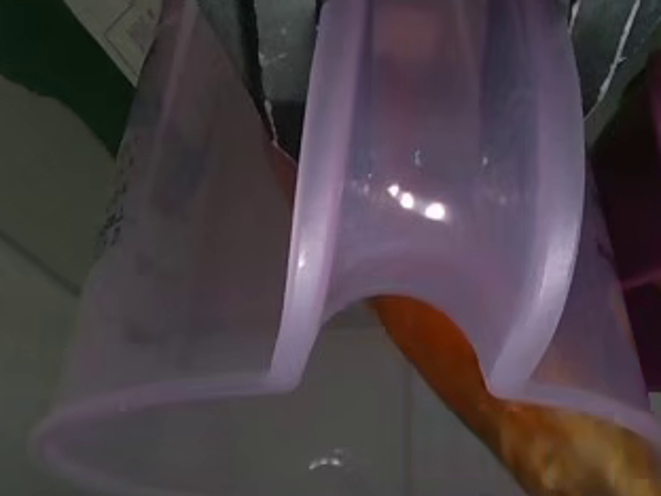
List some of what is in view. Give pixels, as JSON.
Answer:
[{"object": "clear pink jug", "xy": [388, 263]}, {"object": "carrot", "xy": [568, 467]}]

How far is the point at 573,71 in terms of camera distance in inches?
2.80

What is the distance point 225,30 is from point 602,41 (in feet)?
0.117

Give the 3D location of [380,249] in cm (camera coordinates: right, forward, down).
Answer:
(0.5, 7.9, 0.0)

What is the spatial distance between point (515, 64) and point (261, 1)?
2.3 centimetres

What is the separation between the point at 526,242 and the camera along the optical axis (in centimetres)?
7.1

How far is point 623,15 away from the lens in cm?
7.7

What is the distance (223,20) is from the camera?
75 mm

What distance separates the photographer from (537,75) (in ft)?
0.233

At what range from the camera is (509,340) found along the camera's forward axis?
0.075m

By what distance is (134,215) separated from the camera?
10.6cm

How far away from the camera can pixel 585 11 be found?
7.6cm

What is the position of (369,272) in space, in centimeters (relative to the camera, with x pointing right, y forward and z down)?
(0.4, 8.1, 0.2)
